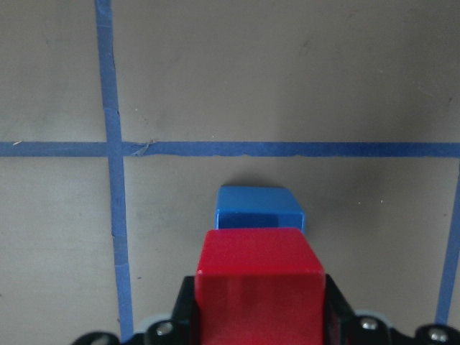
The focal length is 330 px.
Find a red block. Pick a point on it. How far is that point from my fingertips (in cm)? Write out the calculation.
Where the fingertips would meet: pixel (256, 292), depth ≈ 16.0 cm
Red block: pixel (261, 278), depth ≈ 12.7 cm
Ahead = object depth − fingertip depth = 12.7 − 16.0 = -3.3 cm
Right of the fingertips ≈ 0.0 cm
Down from the fingertips ≈ -1.7 cm
Total distance = √(ahead² + right² + down²) = √((-3.3)² + 0.0² + (-1.7)²) = 3.7 cm
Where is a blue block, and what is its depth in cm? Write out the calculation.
Location: (243, 206)
Edges: (216, 207), (303, 210)
Size in pixels = √((303 − 216)² + (210 − 207)²) = 87 px
Real size ≈ 4.8 cm
Distance = focal length × real size ÷ size in pixels = 330 × 4.8 ÷ 87 = 18.2 cm
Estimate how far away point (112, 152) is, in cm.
22.3
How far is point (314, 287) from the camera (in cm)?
12.7
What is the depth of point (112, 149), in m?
0.22
